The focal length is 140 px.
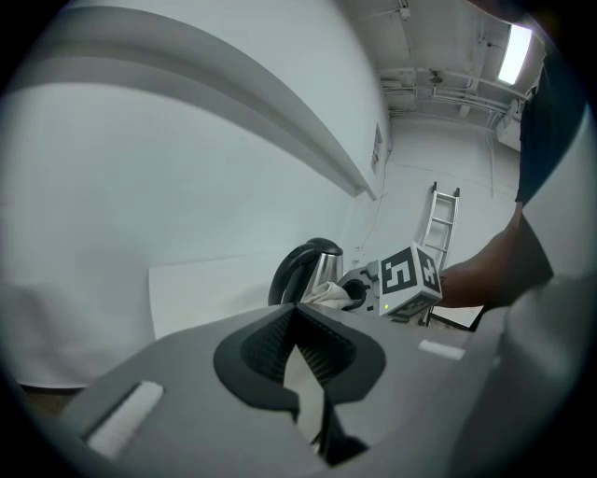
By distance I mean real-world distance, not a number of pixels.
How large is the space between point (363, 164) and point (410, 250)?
1.22 metres

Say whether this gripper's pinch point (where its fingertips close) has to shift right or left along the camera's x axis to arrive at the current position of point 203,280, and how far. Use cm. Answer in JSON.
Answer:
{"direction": "left", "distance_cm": 30.7}

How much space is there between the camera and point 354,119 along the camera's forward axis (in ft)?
2.44

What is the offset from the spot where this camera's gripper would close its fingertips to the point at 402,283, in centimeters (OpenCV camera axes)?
(11.5, -0.1, 2.7)

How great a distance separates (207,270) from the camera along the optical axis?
1.484 ft

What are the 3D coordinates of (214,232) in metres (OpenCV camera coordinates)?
(-0.326, -0.020, 0.506)

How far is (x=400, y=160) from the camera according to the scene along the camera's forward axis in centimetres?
171.3

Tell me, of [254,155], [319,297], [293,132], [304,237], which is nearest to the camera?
[319,297]

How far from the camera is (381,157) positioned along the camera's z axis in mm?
1612

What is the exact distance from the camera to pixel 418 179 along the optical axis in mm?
1594

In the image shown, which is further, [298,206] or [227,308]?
[298,206]

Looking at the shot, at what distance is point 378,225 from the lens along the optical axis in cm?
196.4

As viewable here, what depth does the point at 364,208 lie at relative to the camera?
1.71m

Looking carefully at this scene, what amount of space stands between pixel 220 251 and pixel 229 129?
0.48 metres

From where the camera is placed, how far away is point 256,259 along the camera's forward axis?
25.77 inches

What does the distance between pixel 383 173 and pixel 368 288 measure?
2.30 metres

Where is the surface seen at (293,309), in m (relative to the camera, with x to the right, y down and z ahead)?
(-0.003, 0.055, 0.101)

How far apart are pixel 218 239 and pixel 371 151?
4.973 feet

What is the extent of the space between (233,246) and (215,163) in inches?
13.70

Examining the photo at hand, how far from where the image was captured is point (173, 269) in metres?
0.39

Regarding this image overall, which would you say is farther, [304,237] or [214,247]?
[304,237]

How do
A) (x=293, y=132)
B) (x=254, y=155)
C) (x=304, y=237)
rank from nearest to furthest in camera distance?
(x=254, y=155)
(x=293, y=132)
(x=304, y=237)

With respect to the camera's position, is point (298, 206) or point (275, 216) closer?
point (275, 216)

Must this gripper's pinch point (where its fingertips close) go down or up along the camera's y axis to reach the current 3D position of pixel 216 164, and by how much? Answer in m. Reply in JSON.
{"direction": "up", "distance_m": 0.312}

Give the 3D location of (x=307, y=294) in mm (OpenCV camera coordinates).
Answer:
(23, 126, 299)

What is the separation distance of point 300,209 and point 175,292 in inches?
29.65

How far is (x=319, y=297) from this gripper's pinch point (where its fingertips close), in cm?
13.3
